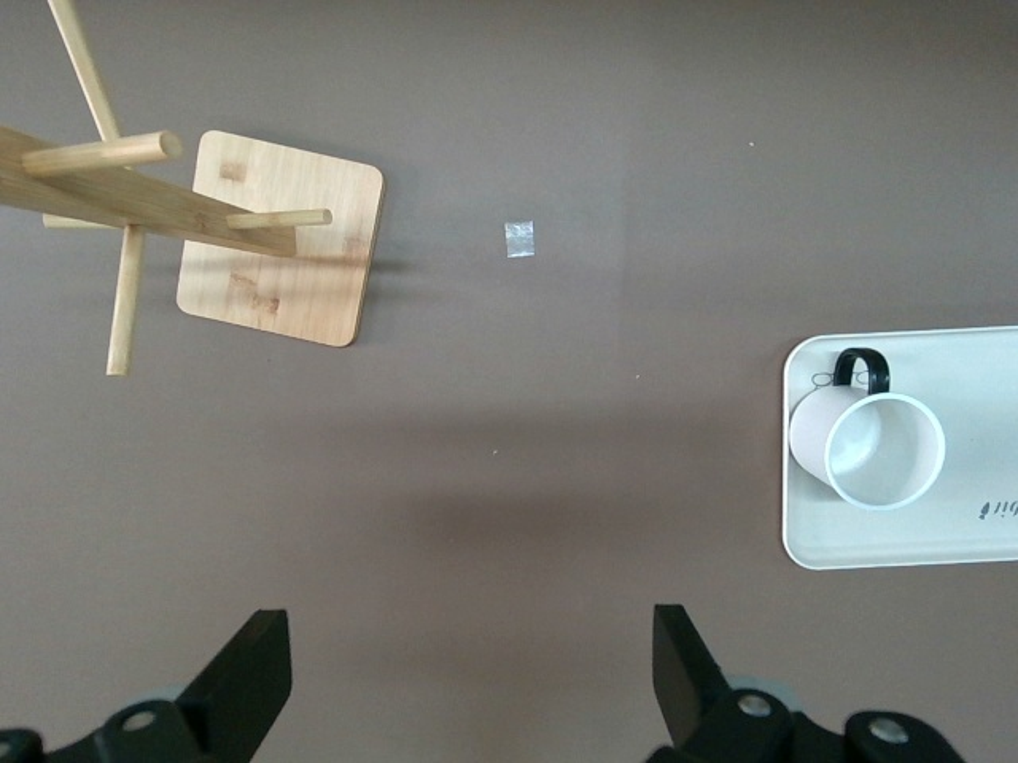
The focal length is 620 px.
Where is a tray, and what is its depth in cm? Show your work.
Pixel: (959, 369)
Endpoints: (900, 333), (900, 565)
Apparent size = 565 − 333 = 232 px
Physical size ≈ 21.8 cm
Distance from the camera = focal length × physical size / apparent size = 620 × 21.8 / 232 = 58.3 cm
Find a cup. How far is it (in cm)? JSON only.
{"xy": [870, 444], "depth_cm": 56.3}
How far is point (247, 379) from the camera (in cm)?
55.6
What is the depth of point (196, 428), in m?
0.562
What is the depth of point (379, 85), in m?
0.522
